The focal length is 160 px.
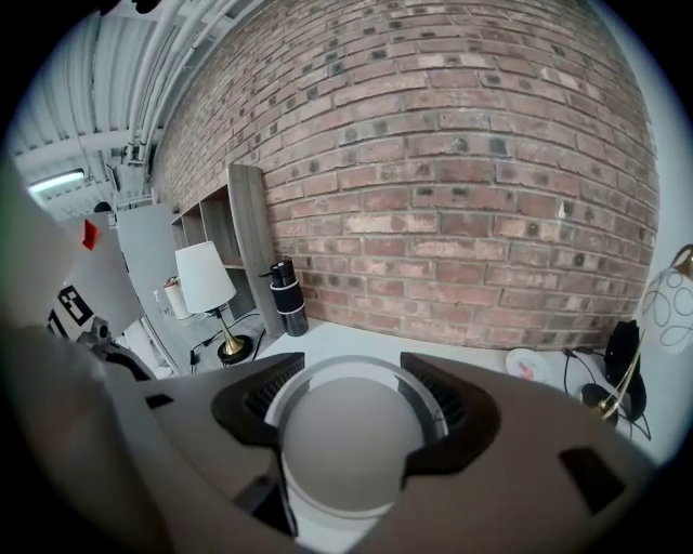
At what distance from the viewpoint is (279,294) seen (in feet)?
1.520

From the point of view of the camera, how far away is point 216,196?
475 mm

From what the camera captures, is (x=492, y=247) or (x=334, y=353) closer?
(x=492, y=247)

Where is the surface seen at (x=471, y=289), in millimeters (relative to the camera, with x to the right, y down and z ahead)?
(300, 35, 352)

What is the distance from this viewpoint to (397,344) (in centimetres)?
46.1

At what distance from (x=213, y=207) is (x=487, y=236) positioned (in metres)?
0.918

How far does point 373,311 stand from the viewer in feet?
1.631

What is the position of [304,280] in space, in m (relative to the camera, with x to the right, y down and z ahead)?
(-0.165, 0.020, 0.576)

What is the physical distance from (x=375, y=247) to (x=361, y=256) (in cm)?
5.0

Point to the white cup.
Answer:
(342, 453)

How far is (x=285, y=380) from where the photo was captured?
0.080m

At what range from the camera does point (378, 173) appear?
34.9cm

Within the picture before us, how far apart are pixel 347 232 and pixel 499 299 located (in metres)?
0.440

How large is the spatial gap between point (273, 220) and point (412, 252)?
47.4cm

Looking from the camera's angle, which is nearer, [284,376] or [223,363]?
[284,376]

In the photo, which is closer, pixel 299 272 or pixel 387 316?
pixel 387 316

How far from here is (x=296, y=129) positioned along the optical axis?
0.378 metres

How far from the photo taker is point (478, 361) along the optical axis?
34.7 centimetres
